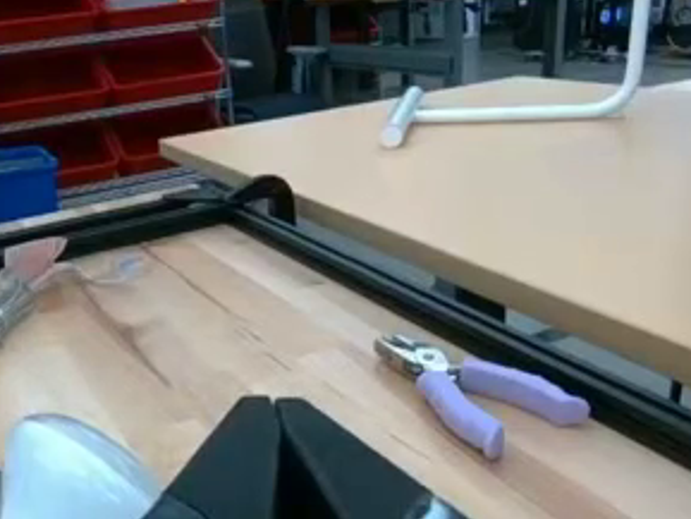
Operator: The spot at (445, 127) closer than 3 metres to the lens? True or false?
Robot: true
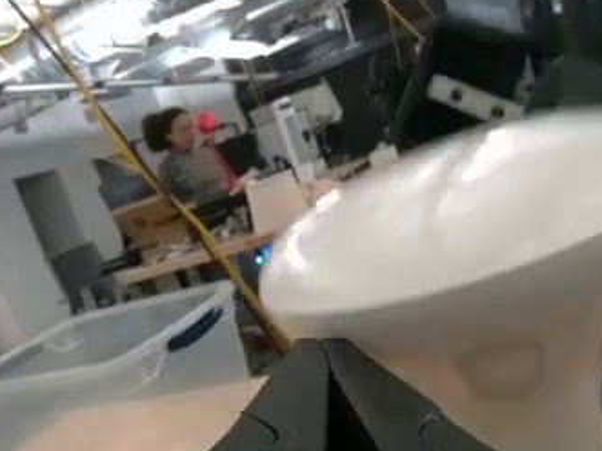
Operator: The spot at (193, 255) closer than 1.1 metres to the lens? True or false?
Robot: false
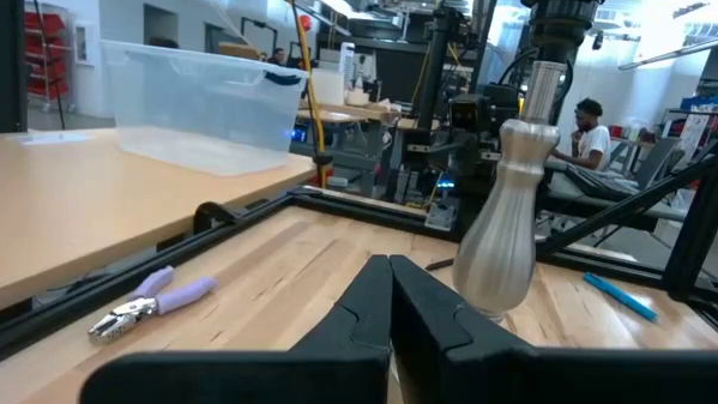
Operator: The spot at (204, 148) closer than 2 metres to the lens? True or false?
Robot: true
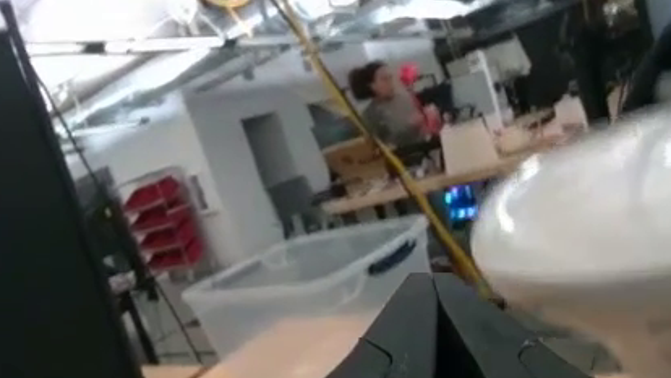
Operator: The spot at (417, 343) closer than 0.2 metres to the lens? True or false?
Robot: true
